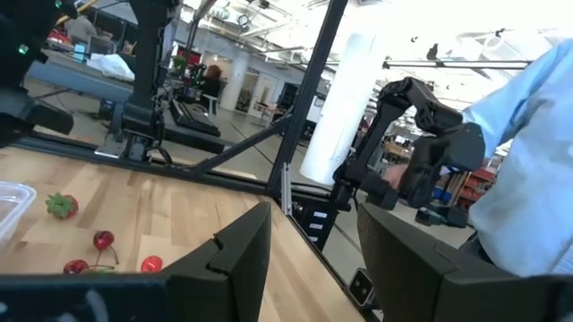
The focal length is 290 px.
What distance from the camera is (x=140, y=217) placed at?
476mm

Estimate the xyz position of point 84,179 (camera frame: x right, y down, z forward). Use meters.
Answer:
(-0.378, 0.028, 0.531)

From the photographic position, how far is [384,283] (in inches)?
3.26

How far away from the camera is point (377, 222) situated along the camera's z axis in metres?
0.09

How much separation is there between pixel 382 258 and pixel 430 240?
0.01m

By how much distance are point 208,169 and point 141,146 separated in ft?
0.53

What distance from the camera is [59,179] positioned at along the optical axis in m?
0.50

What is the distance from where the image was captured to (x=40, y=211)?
406 mm

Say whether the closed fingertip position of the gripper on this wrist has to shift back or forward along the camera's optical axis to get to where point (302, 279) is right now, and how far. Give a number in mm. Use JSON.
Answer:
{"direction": "forward", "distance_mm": 362}

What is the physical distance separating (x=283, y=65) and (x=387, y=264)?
4.71m

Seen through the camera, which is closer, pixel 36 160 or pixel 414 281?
pixel 414 281

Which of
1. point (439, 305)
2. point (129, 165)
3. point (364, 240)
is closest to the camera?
point (439, 305)

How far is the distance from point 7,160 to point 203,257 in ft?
2.13

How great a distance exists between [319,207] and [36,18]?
2.695ft

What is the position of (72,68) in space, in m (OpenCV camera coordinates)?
(-0.702, -0.311, 0.928)

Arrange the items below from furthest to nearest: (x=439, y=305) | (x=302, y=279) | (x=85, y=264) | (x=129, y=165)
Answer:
1. (x=129, y=165)
2. (x=302, y=279)
3. (x=85, y=264)
4. (x=439, y=305)

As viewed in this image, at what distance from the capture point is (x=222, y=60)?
4.37m

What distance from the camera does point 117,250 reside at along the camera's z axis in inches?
15.06

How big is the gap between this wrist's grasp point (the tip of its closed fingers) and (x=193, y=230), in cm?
43.2

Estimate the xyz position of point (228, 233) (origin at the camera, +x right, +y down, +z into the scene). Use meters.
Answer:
(-0.016, 0.019, 0.077)

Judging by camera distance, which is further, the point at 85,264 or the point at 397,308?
the point at 85,264

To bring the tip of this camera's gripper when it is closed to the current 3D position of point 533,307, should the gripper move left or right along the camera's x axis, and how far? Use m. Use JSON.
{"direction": "right", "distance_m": 0.023}

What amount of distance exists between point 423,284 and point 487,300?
1.8 centimetres

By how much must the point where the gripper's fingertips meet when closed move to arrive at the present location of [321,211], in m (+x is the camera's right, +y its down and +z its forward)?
(0.099, 0.139, 0.861)

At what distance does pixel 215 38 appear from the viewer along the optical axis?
169.83 inches

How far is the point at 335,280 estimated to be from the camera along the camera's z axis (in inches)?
19.96
